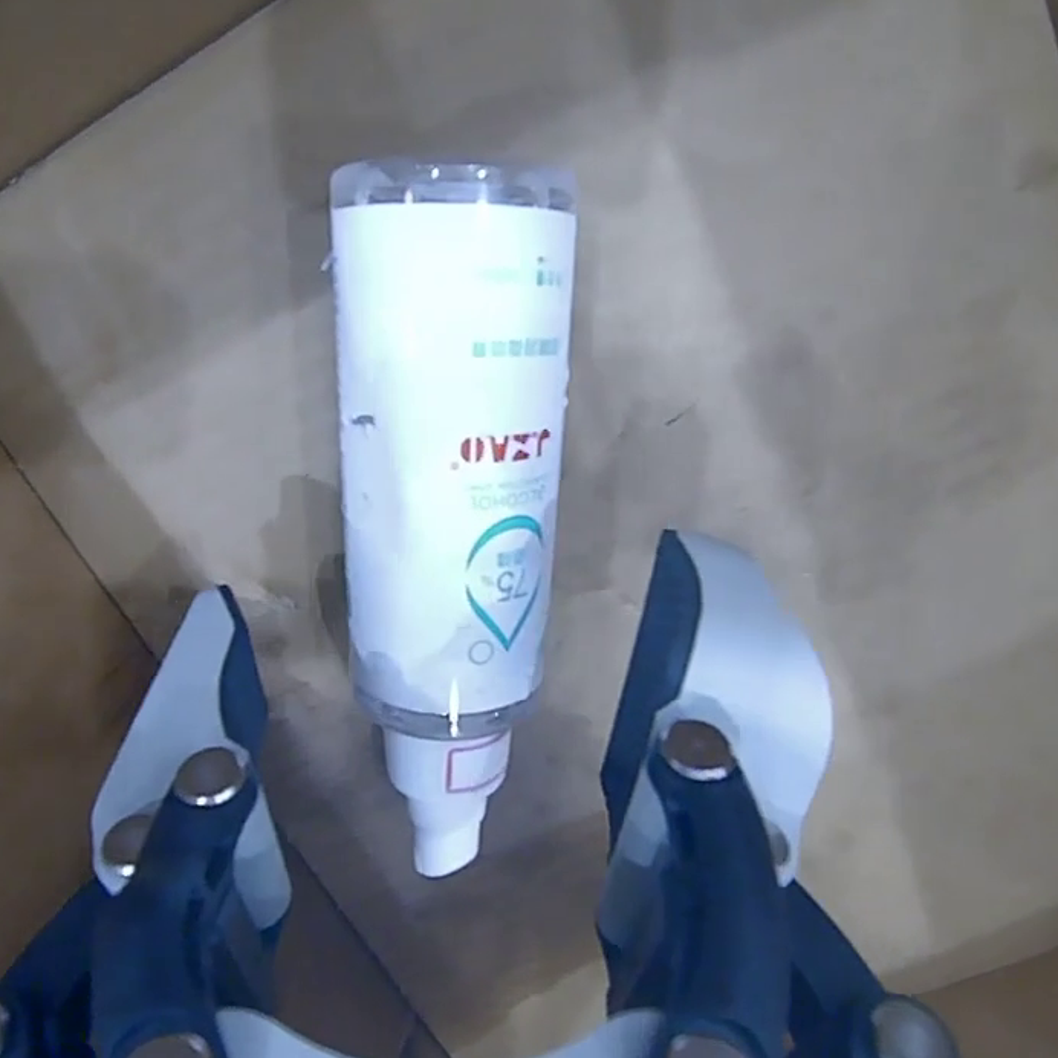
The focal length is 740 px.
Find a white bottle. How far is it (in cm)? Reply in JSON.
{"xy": [451, 259], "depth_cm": 9.9}
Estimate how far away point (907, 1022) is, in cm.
6.8
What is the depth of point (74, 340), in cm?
14.9
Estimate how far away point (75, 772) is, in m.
0.14
